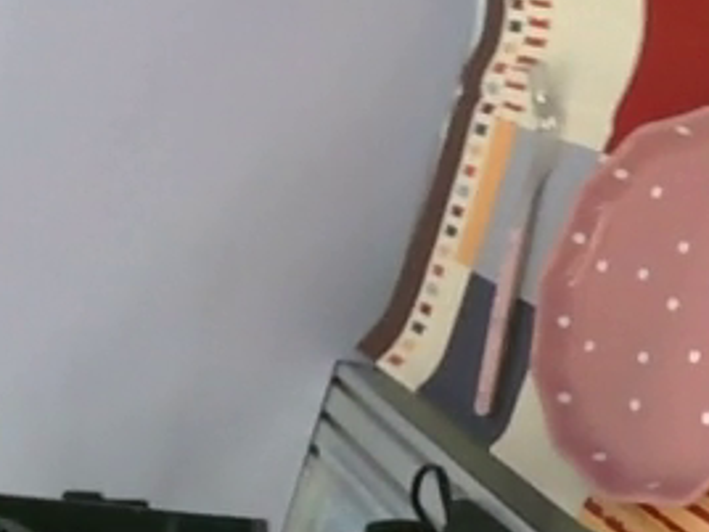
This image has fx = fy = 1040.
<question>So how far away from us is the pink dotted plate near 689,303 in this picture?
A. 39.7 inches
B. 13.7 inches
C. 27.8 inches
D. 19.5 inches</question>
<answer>D</answer>
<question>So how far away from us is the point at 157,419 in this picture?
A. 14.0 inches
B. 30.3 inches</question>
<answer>B</answer>
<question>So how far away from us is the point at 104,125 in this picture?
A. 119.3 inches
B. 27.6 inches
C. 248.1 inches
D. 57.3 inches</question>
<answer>B</answer>
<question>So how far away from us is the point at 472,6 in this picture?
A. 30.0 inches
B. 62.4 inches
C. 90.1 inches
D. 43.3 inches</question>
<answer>A</answer>
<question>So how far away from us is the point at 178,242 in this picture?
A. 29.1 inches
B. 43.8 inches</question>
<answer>A</answer>
